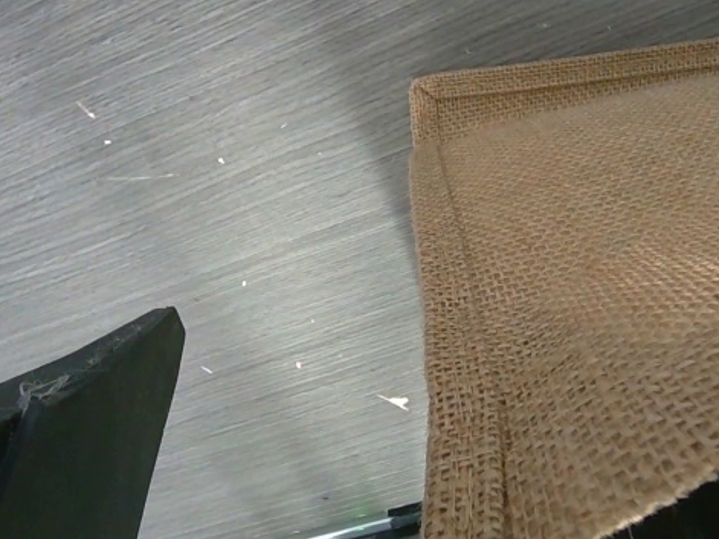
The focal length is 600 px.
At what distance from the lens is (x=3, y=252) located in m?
0.32

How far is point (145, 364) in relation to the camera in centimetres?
12.5

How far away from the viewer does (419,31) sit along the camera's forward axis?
262 mm

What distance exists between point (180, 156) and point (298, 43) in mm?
81

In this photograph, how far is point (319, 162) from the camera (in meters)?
0.29

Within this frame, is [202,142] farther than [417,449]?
No

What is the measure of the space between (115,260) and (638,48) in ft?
0.93

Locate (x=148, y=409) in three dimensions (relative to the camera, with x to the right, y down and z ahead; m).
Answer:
(-0.045, 0.030, 0.127)

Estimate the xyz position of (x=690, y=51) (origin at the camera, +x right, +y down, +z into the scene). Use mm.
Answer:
(148, -98, 262)

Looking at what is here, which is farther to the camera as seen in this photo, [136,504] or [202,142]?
[202,142]

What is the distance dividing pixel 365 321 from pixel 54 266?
0.18 metres

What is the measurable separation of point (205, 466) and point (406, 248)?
21.8 centimetres

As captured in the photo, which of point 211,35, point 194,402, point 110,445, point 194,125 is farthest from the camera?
point 194,402

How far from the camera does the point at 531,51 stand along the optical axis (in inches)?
10.53

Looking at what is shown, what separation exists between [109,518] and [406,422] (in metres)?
0.30

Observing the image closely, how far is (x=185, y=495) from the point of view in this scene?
0.43m

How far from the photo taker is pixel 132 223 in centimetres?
31.2

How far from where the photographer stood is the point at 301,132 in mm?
287

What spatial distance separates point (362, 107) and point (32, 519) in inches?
9.08

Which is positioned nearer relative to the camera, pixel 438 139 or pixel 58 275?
pixel 438 139

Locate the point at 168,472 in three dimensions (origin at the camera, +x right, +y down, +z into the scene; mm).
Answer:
(-133, 141, 417)

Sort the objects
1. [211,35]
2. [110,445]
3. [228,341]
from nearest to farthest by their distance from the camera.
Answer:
[110,445] < [211,35] < [228,341]

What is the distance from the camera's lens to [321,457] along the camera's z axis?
0.41 meters
